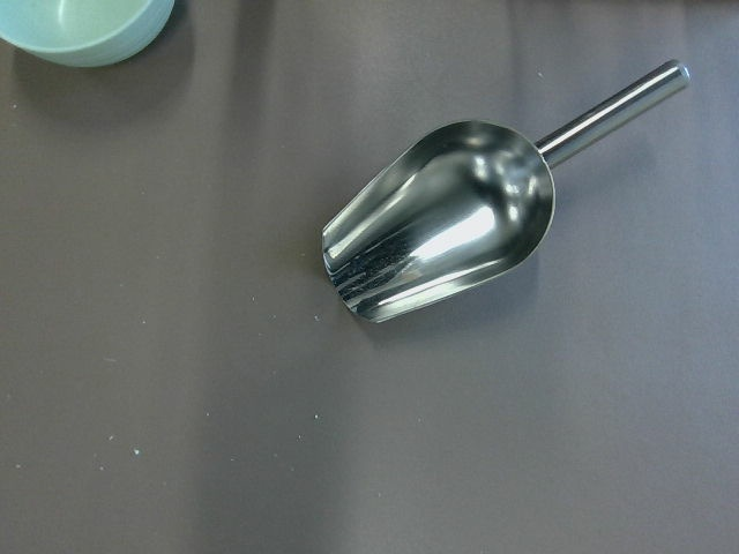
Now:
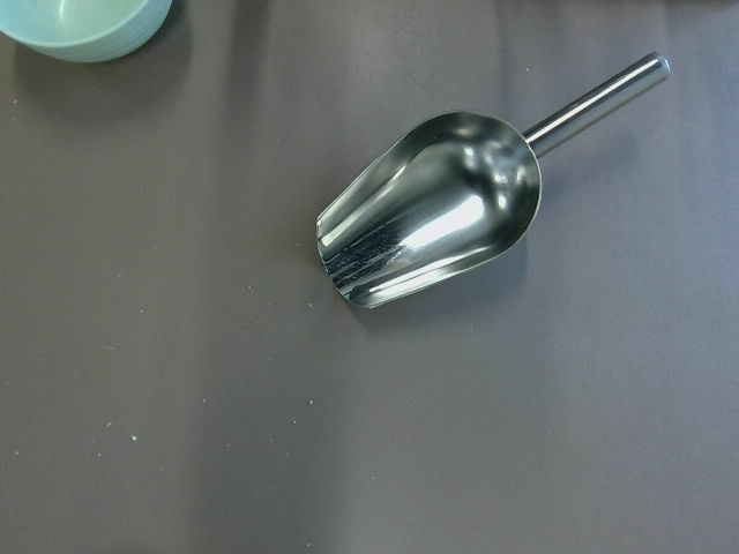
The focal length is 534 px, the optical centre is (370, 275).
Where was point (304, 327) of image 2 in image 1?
[309, 339]
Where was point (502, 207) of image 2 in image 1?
[514, 218]
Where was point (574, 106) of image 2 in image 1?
[589, 115]
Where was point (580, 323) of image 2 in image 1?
[592, 338]
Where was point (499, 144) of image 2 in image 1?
[511, 154]
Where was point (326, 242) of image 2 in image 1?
[333, 253]
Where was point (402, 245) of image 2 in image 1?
[412, 256]
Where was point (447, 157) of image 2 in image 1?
[457, 166]
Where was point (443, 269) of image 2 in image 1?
[453, 282]
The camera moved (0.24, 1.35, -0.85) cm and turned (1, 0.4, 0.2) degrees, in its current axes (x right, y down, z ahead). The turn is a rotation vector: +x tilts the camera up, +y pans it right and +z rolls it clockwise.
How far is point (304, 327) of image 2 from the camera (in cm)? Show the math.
Match in image 1: (309, 339)
Lens distortion: small
Corrected for the turn = (309, 339) rotated by (-1, -0.4, -0.2) degrees = (305, 349)
Parallax in y = 349 − 327 = 22 px
Pixels from centre = 349 − 275 = 74 px
Depth = (focal length × move down − pixels from centre × move ahead) ÷ parallax = (534 × 1.35 − 74 × (-0.85)) ÷ 22 = (720.9 − (-62.9)) ÷ 22 = 783.8 ÷ 22 = 35.6 cm
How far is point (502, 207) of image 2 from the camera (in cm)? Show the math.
Match in image 1: (514, 218)
Lens distortion: small
Corrected for the turn = (514, 218) rotated by (-1, -0.4, -0.2) degrees = (510, 227)
Parallax in y = 227 − 207 = 20 px
Pixels from centre = 227 − 275 = -48 px
Depth = (focal length × move down − pixels from centre × move ahead) ÷ parallax = (534 × 1.35 − (-48) × (-0.85)) ÷ 20 = (720.9 − 40.8) ÷ 20 = 680.1 ÷ 20 = 34.0 cm
